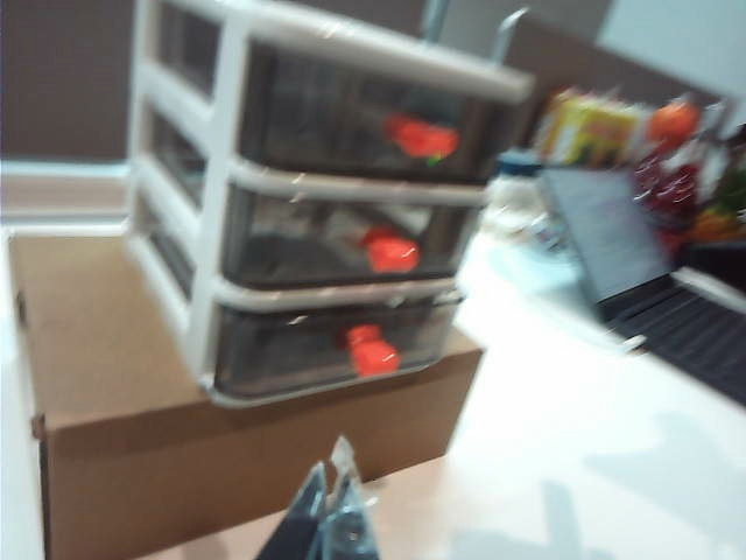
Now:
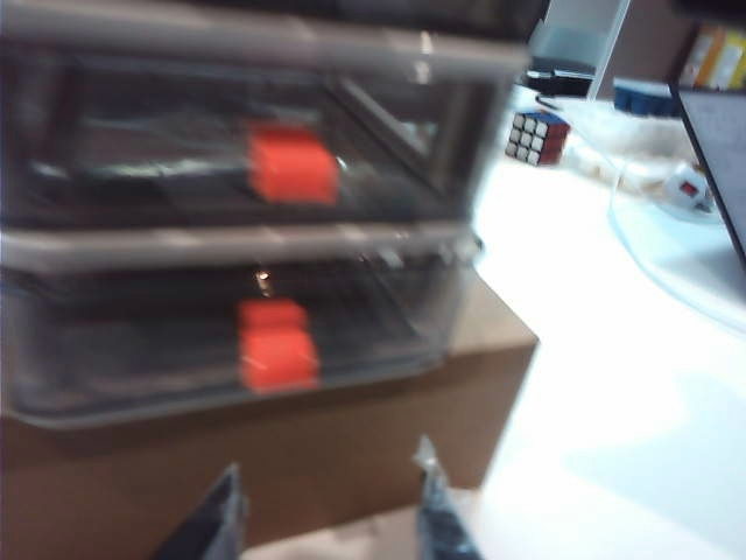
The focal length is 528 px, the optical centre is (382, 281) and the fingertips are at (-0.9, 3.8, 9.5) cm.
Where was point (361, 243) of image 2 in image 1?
[404, 292]
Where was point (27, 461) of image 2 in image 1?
[210, 431]
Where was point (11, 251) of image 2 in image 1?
[250, 300]
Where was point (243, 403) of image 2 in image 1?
[339, 388]
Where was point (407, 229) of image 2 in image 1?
[425, 284]
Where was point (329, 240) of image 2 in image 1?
[391, 291]
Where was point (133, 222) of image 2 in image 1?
[305, 283]
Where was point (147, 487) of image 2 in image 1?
[269, 450]
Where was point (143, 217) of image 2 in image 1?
[310, 280]
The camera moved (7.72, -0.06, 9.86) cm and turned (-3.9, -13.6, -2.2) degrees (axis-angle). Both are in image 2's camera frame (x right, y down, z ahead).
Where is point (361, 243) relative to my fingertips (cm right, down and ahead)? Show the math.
In image 1: (404, 292)
Lens distortion: small
With the camera's turn undone = (404, 292) rotated by (3.9, 13.6, 2.2) degrees = (534, 259)
Parallax in x = 534 − 361 = 173 px
Pixels from centre = 534 − 382 = 152 px
Depth = (focal length × move right − pixels from centre × move ahead) ÷ parallax = (528 × 7.72 − 152 × 9.86) ÷ 173 = (4076.16 − 1498.72) ÷ 173 = 2577.44 ÷ 173 = 14.9 cm
Right of the camera = (x − centre x) × depth ÷ focal length = (361 − 382) × 14.9 ÷ 528 = -0.6 cm
Down from the camera = (y − centre y) × depth ÷ focal length = (243 − 281) × 14.9 ÷ 528 = -1.1 cm
Offset = (right, down, depth) − fingertips = (-0.6, -1.1, 14.9) − (-0.9, 3.8, 9.5) = (0.3, -4.9, 5.4) cm
Between the fingers? no
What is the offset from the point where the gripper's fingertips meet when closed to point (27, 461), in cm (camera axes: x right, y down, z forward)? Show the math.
In image 1: (210, 431)
Lens distortion: small
With the camera's turn undone = (210, 431) rotated by (3.9, 13.6, 2.2) degrees = (338, 383)
Parallax in x = 338 − 27 = 311 px
Pixels from centre = 338 − 382 = -44 px
Depth = (focal length × move right − pixels from centre × move ahead) ÷ parallax = (528 × 7.72 − (-44) × 9.86) ÷ 311 = (4076.16 − (-433.84)) ÷ 311 = 4510 ÷ 311 = 14.5 cm
Right of the camera = (x − centre x) × depth ÷ focal length = (27 − 382) × 14.5 ÷ 528 = -9.7 cm
Down from the camera = (y − centre y) × depth ÷ focal length = (461 − 281) × 14.5 ÷ 528 = 4.9 cm
Offset = (right, down, depth) − fingertips = (-9.7, 4.9, 14.5) − (-0.9, 3.8, 9.5) = (-8.8, 1.1, 5.0) cm
Between the fingers? no
